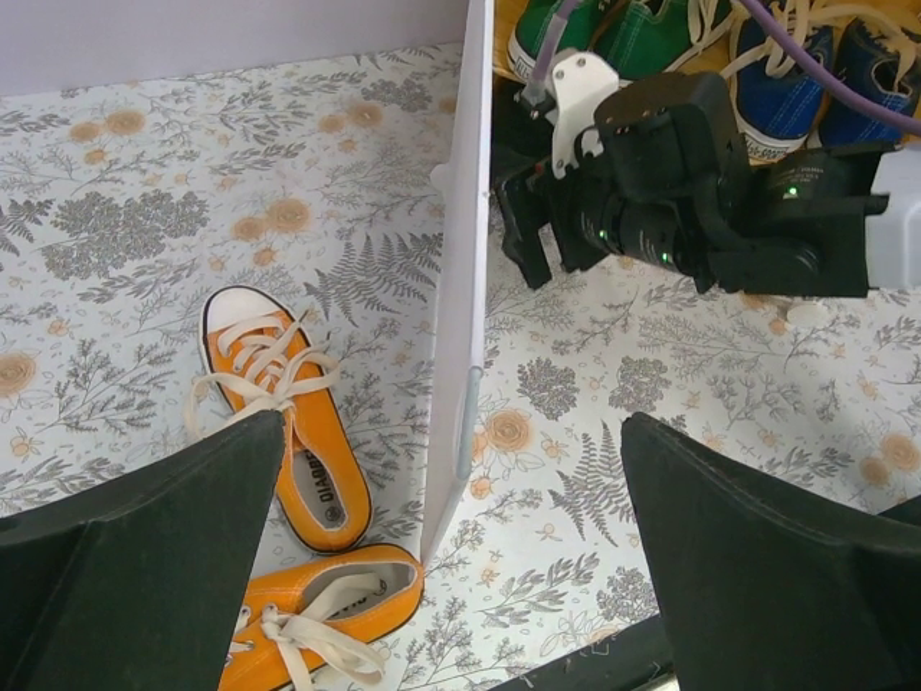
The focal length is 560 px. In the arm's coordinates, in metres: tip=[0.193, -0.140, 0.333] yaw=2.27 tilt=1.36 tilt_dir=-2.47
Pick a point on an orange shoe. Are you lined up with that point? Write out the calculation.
Orange shoe: at (264, 363)
Where the gripper would land if lowered straight down: (404, 556)
Offset right in the picture ≈ -0.116 m
Offset up in the picture ≈ 0.140 m
Picture right, in the arm's axes = (cos(yaw), sin(yaw)) = (cos(2.27), sin(2.27)) = (-0.644, 0.765)
Picture up, in the arm's axes = (-sin(yaw), cos(yaw)) = (-0.765, -0.644)
Move = offset right · picture right + offset up · picture up = -0.116 · (-0.644, 0.765) + 0.140 · (-0.765, -0.644) = (-0.032, -0.179) m
New position = tip + move = (0.193, -0.140) + (-0.032, -0.179) = (0.161, -0.319) m
Distance to move = √((-0.032)² + (-0.179)²) = 0.182 m
Lined up (within 0.02 m)? 0.182 ≥ 0.02, so no
